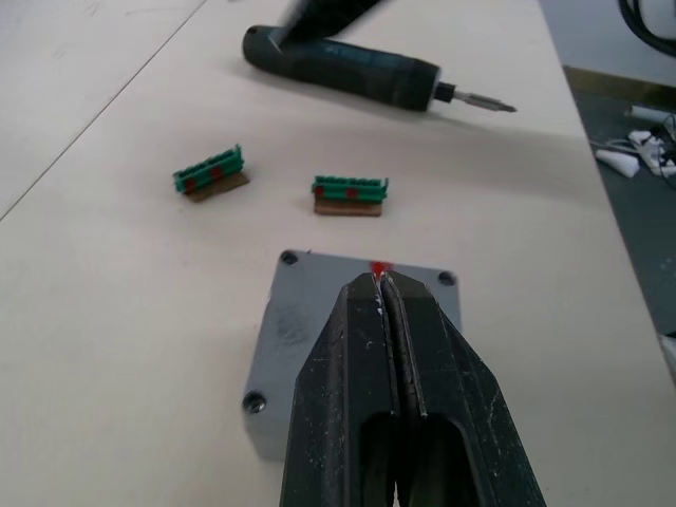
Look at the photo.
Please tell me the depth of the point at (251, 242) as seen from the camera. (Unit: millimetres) Approx. 238 millimetres
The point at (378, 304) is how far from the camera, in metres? Approx. 0.075 metres
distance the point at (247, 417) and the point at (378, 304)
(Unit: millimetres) Approx. 78 millimetres
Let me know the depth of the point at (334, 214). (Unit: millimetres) Approx. 255 millimetres
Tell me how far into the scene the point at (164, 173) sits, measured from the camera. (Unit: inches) Approx. 10.5 inches
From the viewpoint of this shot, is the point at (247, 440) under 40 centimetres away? Yes
